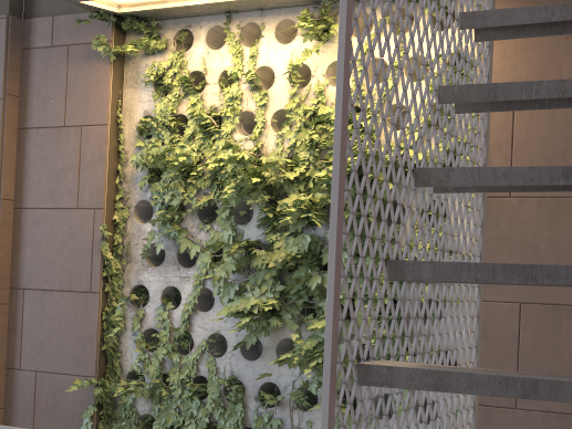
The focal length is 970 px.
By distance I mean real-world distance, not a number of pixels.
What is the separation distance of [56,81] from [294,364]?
2.40 meters

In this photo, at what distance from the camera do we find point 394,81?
288 cm

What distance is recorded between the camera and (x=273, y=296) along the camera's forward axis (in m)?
5.50

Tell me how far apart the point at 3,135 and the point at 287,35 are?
1.89m

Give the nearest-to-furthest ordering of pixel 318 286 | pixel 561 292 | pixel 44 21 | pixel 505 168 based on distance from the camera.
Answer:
pixel 505 168, pixel 561 292, pixel 318 286, pixel 44 21

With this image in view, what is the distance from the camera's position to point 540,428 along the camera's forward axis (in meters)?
4.45

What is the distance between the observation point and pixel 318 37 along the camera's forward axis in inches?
213

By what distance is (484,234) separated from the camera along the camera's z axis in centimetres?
369

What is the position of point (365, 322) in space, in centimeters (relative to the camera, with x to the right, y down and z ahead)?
(22, 30, 270)

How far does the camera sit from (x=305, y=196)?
5.31 m

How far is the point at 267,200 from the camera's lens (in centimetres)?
530

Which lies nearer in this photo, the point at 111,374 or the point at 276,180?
the point at 276,180

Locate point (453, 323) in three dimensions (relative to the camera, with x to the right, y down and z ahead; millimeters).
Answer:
(590, 386, 3397)

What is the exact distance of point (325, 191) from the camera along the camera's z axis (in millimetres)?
5084

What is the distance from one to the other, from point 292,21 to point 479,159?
7.25 feet

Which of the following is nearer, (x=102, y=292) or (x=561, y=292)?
(x=561, y=292)

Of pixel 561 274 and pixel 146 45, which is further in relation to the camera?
pixel 146 45

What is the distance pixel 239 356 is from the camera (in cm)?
545

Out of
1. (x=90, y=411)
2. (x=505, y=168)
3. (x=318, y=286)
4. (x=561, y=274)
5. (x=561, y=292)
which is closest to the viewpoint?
(x=561, y=274)

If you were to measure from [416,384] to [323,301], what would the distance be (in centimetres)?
267

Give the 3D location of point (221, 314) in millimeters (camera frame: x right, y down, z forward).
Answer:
(-354, 555, 5351)

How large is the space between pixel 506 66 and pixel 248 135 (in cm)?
164

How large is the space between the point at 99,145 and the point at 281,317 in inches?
62.3
